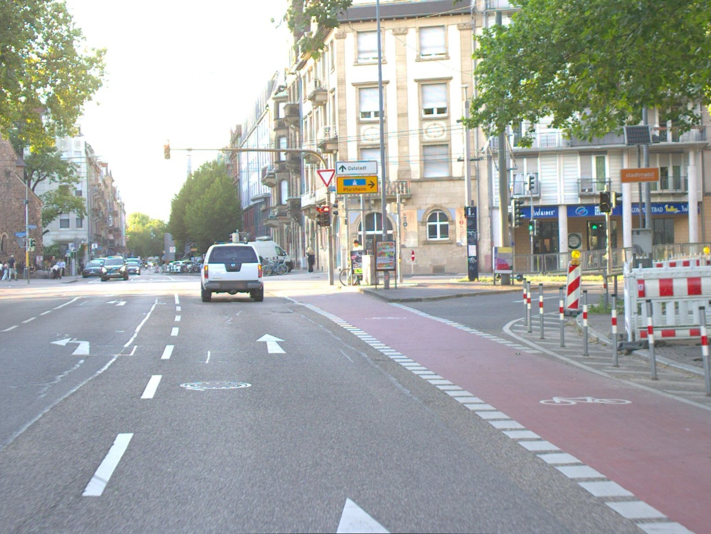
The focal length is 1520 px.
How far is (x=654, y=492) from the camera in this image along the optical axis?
9.39m

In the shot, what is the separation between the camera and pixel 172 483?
9.79m

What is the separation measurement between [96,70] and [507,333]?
35.9 m

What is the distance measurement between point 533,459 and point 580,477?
0.82 m

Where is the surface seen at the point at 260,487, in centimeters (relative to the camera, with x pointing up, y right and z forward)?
(-138, -60, 959)

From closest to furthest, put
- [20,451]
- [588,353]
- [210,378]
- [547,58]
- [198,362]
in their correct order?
[20,451] → [210,378] → [198,362] → [588,353] → [547,58]

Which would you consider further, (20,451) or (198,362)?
(198,362)

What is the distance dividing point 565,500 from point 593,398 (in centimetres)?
627

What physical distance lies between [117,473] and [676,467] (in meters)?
3.79

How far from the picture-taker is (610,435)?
40.2 feet

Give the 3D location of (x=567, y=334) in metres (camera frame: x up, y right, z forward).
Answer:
(-1.16, 3.66, 26.28)

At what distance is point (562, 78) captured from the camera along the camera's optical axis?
43470 mm

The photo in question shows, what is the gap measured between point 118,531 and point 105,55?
175 feet

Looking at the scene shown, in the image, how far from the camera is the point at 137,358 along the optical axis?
804 inches

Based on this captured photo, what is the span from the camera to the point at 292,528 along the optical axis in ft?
27.4

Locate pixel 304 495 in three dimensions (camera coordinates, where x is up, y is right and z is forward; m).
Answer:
(-1.39, -0.31, 9.38)

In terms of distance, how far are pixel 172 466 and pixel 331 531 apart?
2575 mm

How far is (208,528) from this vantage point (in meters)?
8.27

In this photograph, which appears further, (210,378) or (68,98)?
(68,98)

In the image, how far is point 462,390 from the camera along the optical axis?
16023 mm

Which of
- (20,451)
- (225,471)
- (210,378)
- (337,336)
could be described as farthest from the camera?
(337,336)

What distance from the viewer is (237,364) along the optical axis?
19644 millimetres

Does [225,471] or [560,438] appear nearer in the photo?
[225,471]
